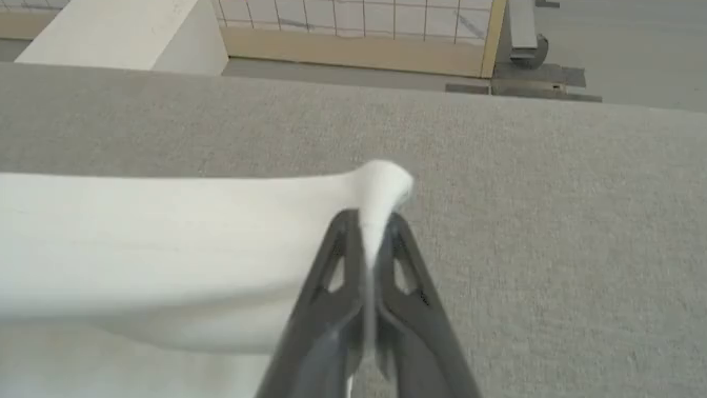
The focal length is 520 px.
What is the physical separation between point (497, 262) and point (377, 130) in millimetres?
111

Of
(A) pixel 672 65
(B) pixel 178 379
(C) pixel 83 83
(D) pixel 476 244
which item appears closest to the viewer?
(B) pixel 178 379

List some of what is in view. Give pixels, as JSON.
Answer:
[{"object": "garment", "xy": [45, 252]}]

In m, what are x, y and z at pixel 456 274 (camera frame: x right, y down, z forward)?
(0.048, 0.035, 0.246)

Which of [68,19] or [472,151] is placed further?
[68,19]

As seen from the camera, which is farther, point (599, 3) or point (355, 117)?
point (599, 3)

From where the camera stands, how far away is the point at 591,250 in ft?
0.83

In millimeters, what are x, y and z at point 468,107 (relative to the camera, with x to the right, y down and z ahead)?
(74, -58, 332)

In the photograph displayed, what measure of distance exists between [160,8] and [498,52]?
1.821 feet

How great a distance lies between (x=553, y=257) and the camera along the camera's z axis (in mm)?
251

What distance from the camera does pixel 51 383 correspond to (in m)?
0.22

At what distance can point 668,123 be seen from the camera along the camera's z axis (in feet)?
1.05

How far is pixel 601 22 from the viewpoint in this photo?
957 mm

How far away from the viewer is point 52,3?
3.087ft

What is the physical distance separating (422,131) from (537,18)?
2.540ft

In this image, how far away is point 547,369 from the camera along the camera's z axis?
0.712ft

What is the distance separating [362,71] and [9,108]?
2.107 ft

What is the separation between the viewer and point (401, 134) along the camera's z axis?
0.31 metres
